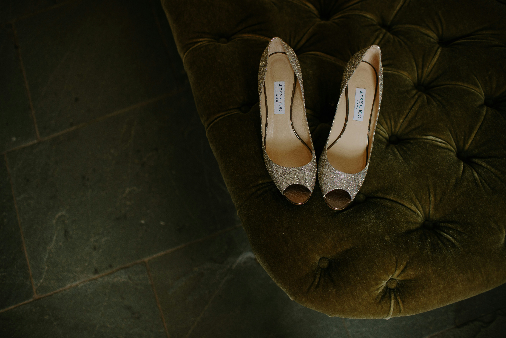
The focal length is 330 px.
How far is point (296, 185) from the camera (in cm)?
40.2
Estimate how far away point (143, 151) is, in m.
0.587
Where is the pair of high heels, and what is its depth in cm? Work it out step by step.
Location: (296, 131)
Endpoints: (281, 39), (329, 206)
Apparent size = sqrt((329 - 281)^2 + (206 - 39)^2) = 174 px
Actual size ≈ 23.2 cm
Depth = focal length * actual size / apparent size = 330 * 23.2 / 174 = 44.0 cm
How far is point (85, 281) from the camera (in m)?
0.546
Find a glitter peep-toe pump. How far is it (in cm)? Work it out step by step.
Location: (285, 122)
Endpoints: (275, 37), (297, 203)
Apparent size = sqrt((297 - 275)^2 + (203 - 37)^2) = 167 px
Actual size ≈ 22.6 cm
Depth = focal length * actual size / apparent size = 330 * 22.6 / 167 = 44.7 cm
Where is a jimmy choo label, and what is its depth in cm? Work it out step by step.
Location: (359, 104)
Endpoints: (358, 120), (360, 88)
Apparent size = sqrt((360 - 358)^2 + (120 - 88)^2) = 32 px
Actual size ≈ 4.3 cm
Depth = focal length * actual size / apparent size = 330 * 4.3 / 32 = 44.3 cm
